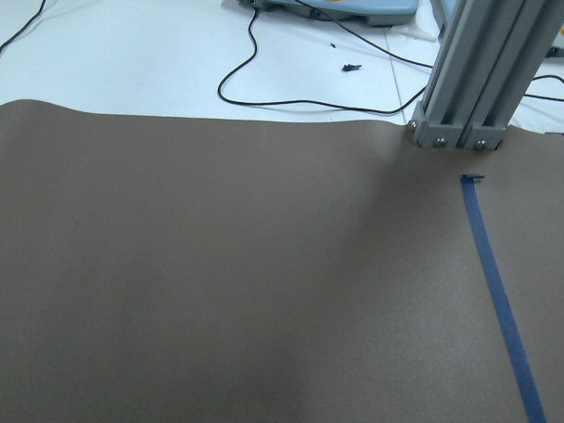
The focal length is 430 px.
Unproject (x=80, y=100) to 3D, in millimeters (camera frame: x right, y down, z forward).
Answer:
(-256, -141, 547)

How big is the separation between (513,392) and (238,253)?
0.578ft

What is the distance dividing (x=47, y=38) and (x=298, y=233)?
560 millimetres

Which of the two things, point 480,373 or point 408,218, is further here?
point 408,218

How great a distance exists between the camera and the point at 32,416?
0.708 ft

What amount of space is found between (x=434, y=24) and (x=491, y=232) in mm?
509

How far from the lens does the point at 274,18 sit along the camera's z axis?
690mm

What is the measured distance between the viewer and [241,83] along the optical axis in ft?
1.91

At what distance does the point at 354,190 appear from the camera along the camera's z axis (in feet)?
1.05

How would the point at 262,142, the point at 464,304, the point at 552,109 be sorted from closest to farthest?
the point at 464,304
the point at 262,142
the point at 552,109

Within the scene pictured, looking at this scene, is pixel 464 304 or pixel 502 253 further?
pixel 502 253

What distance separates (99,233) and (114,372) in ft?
0.32

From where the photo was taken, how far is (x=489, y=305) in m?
0.26

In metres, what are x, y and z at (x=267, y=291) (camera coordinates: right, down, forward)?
(-0.009, 0.050, 0.266)

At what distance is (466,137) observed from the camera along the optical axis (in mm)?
339

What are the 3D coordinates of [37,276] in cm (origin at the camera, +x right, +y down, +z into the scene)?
(-15.2, 4.1, 26.7)

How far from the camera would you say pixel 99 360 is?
235 mm

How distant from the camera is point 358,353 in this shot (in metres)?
0.24

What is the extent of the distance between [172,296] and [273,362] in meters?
0.07

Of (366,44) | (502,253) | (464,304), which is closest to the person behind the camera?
(464,304)

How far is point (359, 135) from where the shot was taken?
359 millimetres

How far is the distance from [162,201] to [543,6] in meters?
0.28

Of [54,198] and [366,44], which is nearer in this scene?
[54,198]
